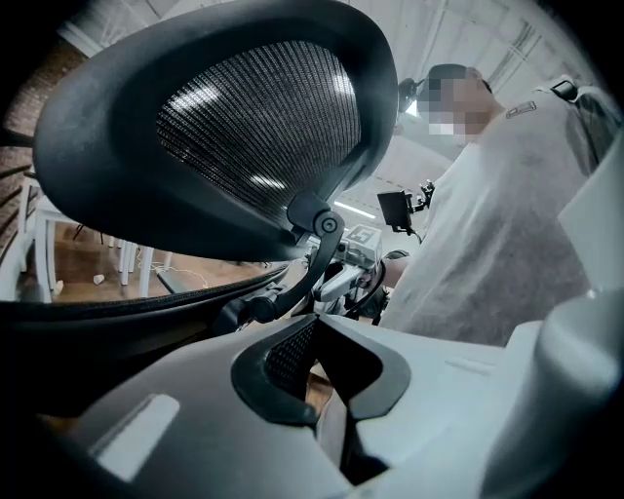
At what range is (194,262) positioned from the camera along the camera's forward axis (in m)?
2.140

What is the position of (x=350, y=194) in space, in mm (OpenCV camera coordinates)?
(1141, -1623, 4336)

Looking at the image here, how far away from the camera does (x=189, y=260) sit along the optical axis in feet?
6.882

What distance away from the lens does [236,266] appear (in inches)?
117.12

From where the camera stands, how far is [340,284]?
0.240 metres

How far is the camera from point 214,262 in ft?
8.498

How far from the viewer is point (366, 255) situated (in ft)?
0.914

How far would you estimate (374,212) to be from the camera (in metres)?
4.624

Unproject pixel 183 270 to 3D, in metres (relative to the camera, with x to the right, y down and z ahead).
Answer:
(-1.881, 0.345, 1.713)

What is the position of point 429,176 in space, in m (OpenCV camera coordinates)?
(2.119, -1.282, 2.133)

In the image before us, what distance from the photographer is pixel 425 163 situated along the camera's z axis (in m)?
1.893

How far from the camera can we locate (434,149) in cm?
130.8

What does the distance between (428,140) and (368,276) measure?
2074 mm
